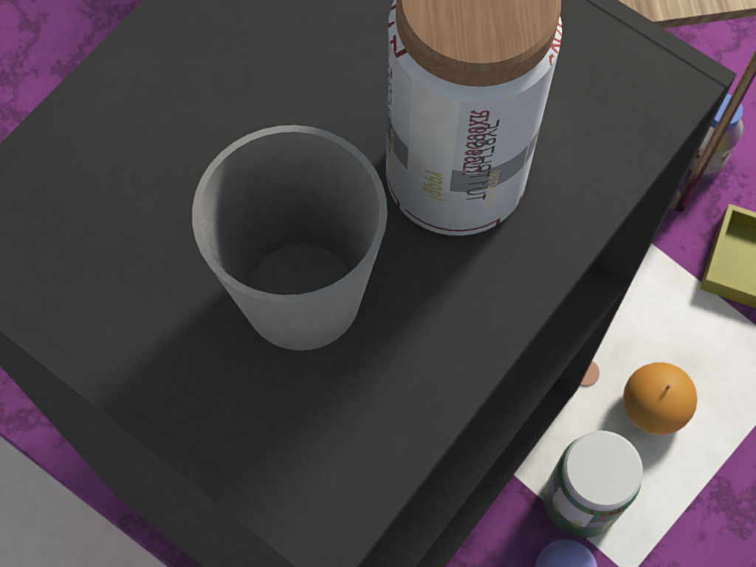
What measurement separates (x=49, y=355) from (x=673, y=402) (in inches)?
24.72

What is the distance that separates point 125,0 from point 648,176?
0.798m

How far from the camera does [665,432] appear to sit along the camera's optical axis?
106.9 centimetres

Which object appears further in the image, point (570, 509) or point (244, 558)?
point (570, 509)

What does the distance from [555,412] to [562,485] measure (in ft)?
0.403

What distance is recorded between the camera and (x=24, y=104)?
4.010ft

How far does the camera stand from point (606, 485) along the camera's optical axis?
96.8 cm

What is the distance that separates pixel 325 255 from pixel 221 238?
69mm

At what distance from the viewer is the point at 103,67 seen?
0.625 meters

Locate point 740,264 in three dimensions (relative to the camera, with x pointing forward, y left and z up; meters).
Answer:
(1.158, -0.330, 0.017)

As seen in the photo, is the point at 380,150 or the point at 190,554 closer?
the point at 380,150

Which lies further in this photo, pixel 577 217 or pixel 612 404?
pixel 612 404

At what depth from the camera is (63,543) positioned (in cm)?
199.6

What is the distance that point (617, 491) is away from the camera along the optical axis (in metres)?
0.966

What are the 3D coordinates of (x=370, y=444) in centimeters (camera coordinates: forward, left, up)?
(55.5, 0.3, -7.0)

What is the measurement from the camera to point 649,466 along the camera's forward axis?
3.582ft

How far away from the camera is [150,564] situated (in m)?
1.984
